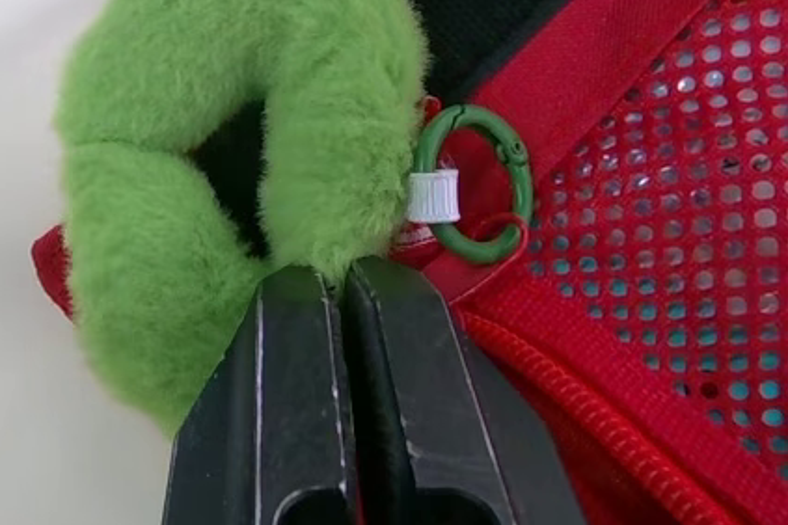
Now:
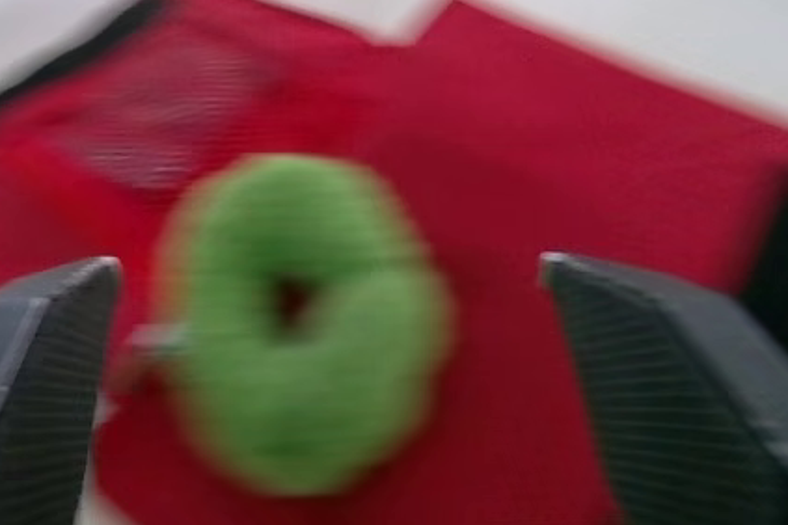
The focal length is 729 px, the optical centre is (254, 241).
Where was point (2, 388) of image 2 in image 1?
on the gripper
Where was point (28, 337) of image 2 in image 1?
on the gripper
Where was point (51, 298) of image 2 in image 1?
on the gripper
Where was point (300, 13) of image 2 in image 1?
out of view
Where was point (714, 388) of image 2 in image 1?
on the gripper
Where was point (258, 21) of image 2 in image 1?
out of view
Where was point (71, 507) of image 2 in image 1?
on the gripper
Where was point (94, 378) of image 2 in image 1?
on the gripper
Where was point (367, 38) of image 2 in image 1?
out of view
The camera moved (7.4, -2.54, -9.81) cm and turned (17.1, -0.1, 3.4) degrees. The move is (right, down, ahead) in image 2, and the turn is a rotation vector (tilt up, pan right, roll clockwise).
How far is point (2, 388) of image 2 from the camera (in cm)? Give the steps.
Match in image 1: it moves with the camera, so can't triangulate
Depth ≈ 6.5 cm
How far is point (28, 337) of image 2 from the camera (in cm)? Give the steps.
Match in image 1: it moves with the camera, so can't triangulate
Depth ≈ 7.2 cm
